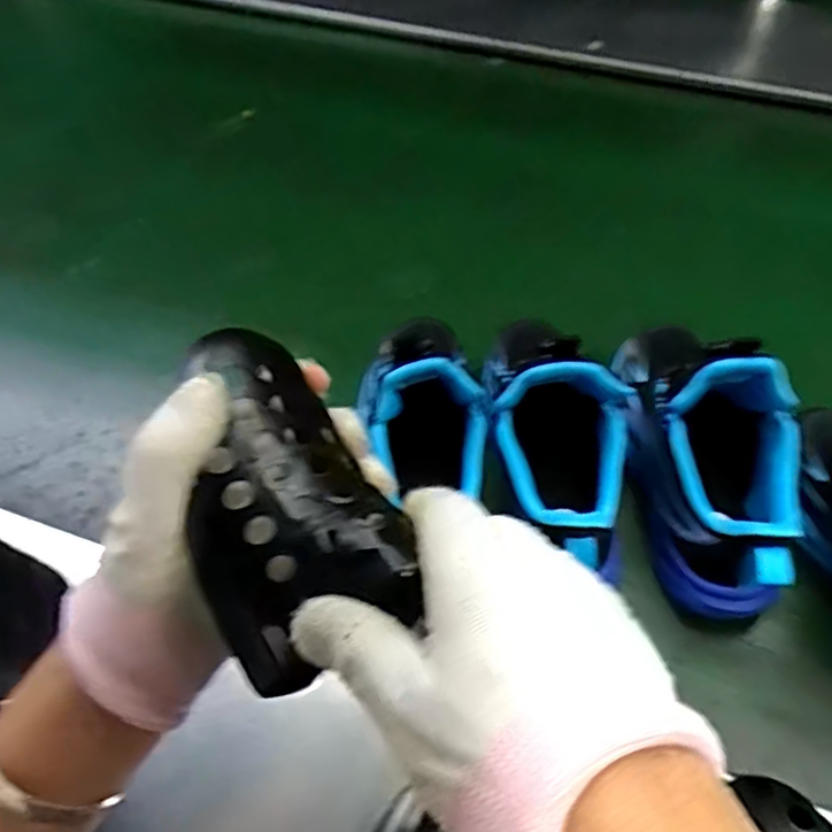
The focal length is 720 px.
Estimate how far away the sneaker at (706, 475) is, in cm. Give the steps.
Opposite edges: (683, 328), (739, 624)
True size across the line of sight ≈ 20.6 cm
Size in pixels = √((739 - 683)² + (624 - 328)²) = 301 px
Depth = focal length × true size / size in pixels = 720 × 20.6 / 301 = 49.3 cm
